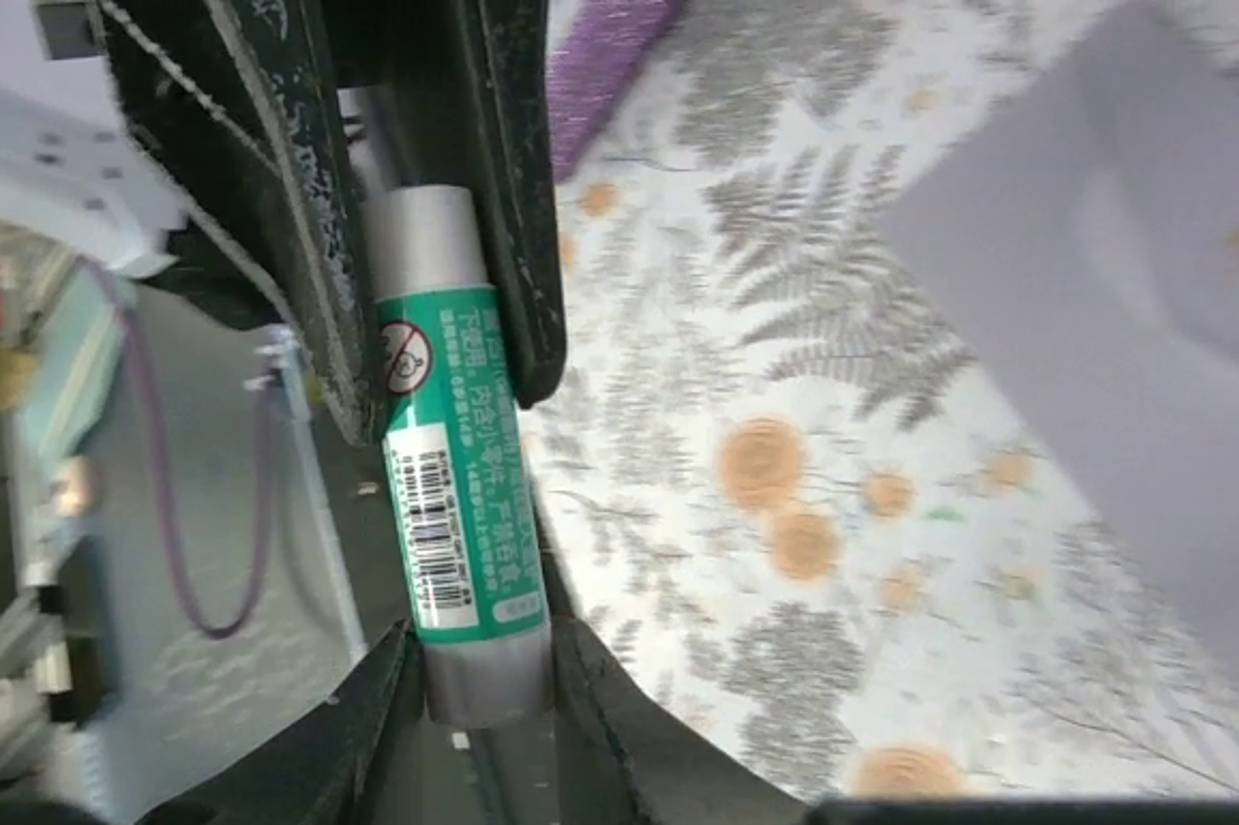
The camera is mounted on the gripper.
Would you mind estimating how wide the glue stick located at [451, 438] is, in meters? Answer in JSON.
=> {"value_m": 0.018}
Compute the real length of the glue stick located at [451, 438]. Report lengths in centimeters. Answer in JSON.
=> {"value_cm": 7.3}
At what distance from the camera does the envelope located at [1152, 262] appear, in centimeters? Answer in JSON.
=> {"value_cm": 31.0}
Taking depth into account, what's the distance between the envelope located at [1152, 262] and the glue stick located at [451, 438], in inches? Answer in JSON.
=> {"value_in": 12.0}
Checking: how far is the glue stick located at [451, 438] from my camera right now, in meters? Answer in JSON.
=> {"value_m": 0.124}
